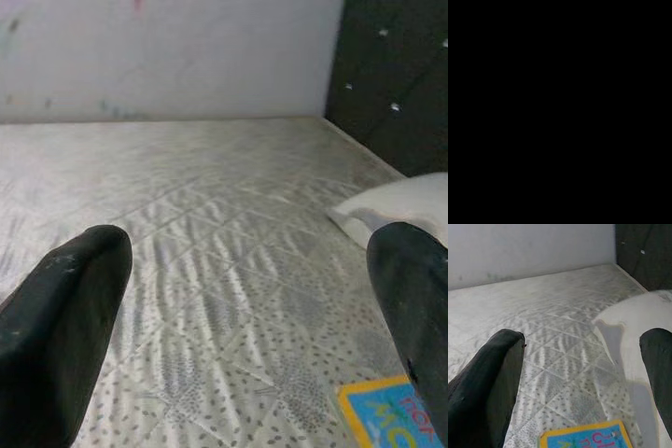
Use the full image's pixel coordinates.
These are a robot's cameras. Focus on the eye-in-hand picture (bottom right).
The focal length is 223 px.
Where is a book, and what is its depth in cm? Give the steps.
Position in the image: (588, 443)
Edges: (540, 438), (628, 438)
Size in the image = 628 − 540 = 88 px
Real size ≈ 19.2 cm
Depth = focal length × real size ÷ size in the image = 223 × 19.2 ÷ 88 = 48.7 cm
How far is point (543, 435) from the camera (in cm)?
49.6
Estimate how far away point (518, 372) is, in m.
0.098
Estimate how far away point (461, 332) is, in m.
0.950
